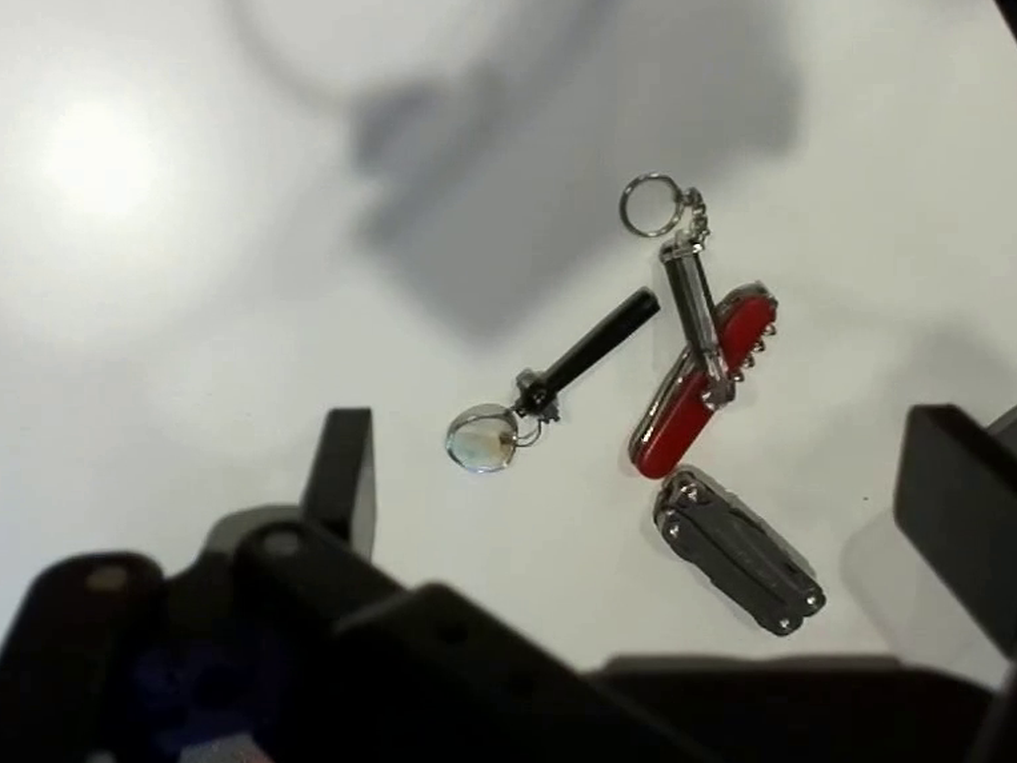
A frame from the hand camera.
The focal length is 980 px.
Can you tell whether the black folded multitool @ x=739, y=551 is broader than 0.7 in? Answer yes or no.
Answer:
yes
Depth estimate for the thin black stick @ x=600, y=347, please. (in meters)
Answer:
It's roughly 0.411 m from the lens.
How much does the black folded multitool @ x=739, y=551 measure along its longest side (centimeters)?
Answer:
Roughly 9.4 cm.
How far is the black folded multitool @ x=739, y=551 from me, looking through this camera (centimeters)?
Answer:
Somewhere near 43.0 cm.
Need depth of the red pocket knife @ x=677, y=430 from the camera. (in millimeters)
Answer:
419 mm.
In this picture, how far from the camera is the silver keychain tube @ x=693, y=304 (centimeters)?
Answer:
The depth is 40.3 cm.
